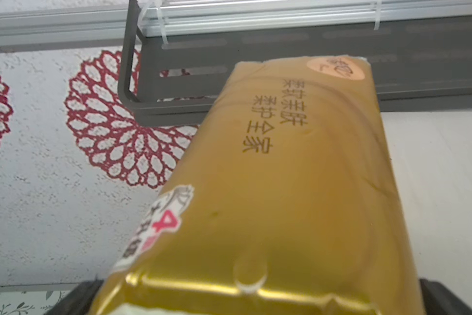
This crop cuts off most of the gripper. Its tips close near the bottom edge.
How far sideways must you move the gripper to be aligned with the grey slotted wall rack at (403, 56)? Answer in cm.
Answer:
right: 15.0
If the hand keeps moving straight where it points, how far until the fingertips are level with the grey slotted wall rack at (403, 56)? Answer in cm.
Answer:
27.4
